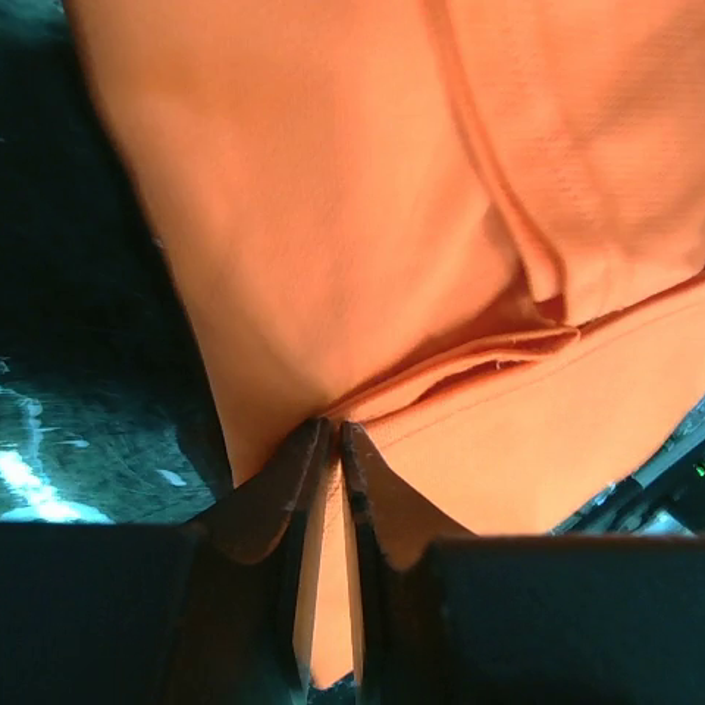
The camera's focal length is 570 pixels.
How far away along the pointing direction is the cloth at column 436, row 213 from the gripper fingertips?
2.0 cm
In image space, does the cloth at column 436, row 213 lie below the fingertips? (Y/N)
N
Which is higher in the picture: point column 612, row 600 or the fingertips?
the fingertips
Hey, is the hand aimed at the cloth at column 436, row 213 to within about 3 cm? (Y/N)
N
